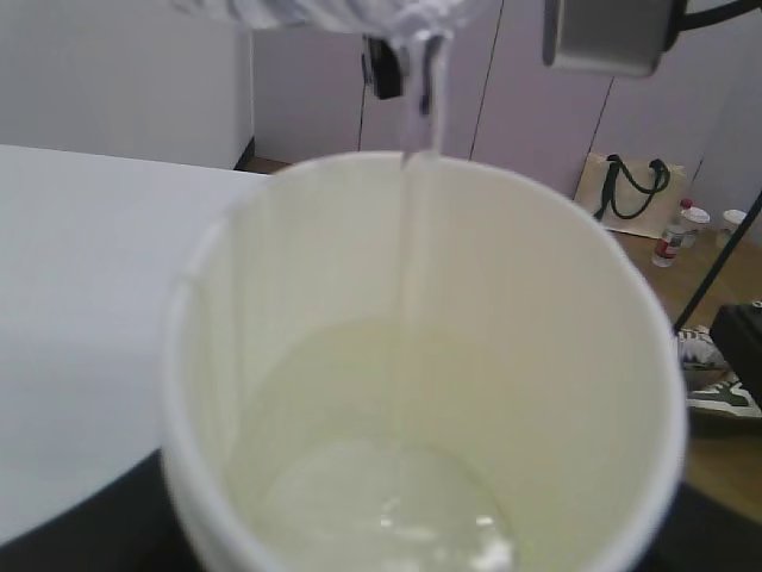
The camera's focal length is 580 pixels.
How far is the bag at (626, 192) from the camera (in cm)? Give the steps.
Real size ≈ 36.5 cm
Opposite edges: (580, 182), (678, 204)
Apparent size = √((678 − 580)² + (204 − 182)²) = 100 px
Distance = focal length × real size ÷ apparent size = 580 × 36.5 ÷ 100 = 211.7 cm
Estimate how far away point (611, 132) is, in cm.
210.0
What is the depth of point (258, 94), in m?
2.110
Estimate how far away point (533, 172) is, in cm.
218.9
